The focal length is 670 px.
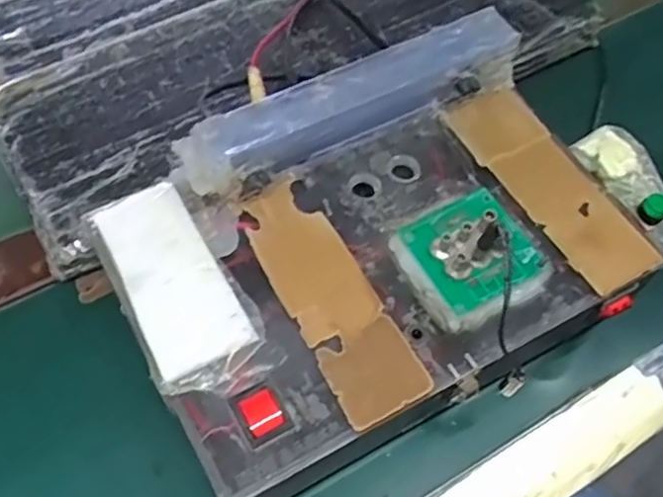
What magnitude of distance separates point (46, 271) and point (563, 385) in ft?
1.180

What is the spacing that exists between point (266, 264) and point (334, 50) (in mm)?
236

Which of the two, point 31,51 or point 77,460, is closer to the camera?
point 77,460

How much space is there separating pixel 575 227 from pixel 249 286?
206 mm

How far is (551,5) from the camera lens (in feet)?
1.942

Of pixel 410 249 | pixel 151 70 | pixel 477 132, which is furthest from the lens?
pixel 151 70

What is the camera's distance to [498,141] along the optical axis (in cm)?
45.6

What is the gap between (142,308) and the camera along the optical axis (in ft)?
1.230

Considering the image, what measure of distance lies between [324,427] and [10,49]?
0.403 metres

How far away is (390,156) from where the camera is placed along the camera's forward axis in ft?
1.459

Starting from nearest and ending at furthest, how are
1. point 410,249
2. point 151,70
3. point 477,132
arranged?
point 410,249, point 477,132, point 151,70

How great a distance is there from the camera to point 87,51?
546mm

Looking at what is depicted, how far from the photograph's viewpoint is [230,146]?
398 mm

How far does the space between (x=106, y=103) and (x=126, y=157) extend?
5.7 centimetres

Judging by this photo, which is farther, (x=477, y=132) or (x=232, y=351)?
(x=477, y=132)

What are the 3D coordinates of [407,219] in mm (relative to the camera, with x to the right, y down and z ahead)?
(46, -17, 413)

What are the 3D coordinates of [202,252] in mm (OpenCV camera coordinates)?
(-76, 3, 396)

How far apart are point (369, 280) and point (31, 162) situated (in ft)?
0.867

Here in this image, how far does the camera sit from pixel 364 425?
1.147ft

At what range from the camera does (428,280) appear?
1.283 feet

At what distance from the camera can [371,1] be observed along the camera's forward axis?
0.606 metres

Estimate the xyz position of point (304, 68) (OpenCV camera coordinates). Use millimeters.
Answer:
(-21, -140, 538)

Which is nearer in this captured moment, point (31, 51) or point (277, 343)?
point (277, 343)
